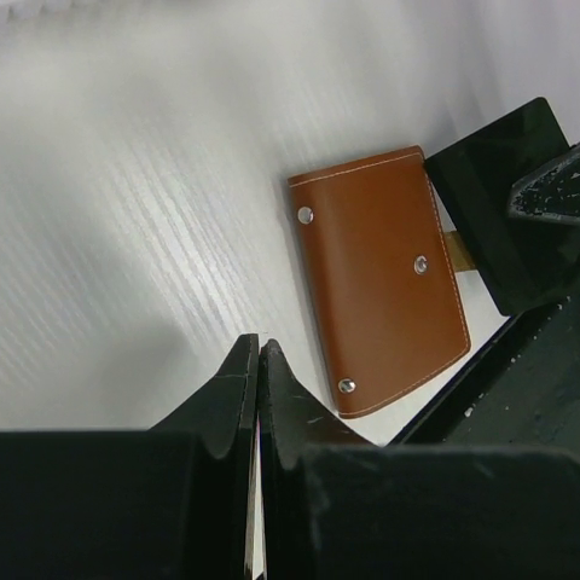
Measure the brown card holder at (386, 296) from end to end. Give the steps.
Physical size ≈ 10.4 cm
Edge pixels: (352, 162), (407, 391)
Size in the image = √((407 − 352)² + (391 − 162)²) = 236 px
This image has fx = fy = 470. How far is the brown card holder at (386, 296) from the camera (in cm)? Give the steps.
Depth = focal length × physical size / size in the image = 470 × 10.4 / 236 = 20.7 cm
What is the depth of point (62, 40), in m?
0.149
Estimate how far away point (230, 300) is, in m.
0.182
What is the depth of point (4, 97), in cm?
14.2
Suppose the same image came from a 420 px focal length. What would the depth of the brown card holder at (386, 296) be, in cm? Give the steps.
Depth = focal length × physical size / size in the image = 420 × 10.4 / 236 = 18.5 cm
